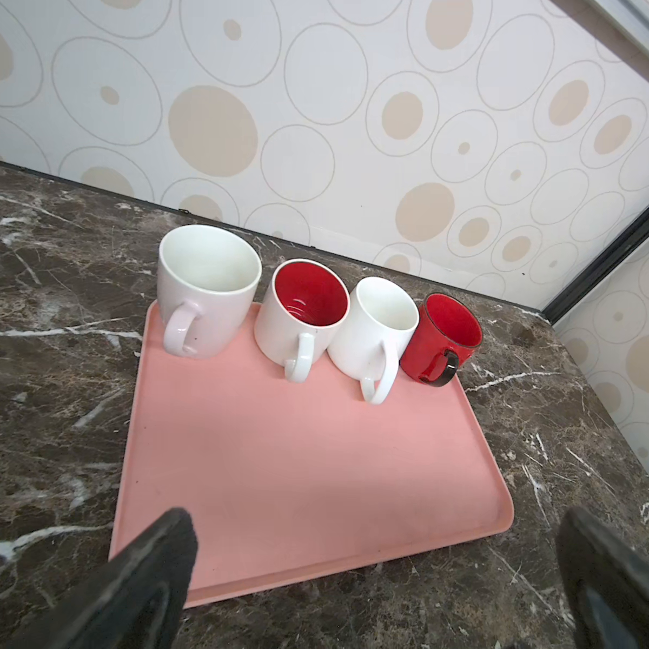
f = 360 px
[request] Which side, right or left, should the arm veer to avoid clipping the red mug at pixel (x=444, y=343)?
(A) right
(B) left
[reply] B
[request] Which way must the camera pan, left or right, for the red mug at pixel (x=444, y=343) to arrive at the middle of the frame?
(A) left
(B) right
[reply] B
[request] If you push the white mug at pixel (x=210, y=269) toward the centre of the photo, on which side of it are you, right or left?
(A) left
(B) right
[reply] A
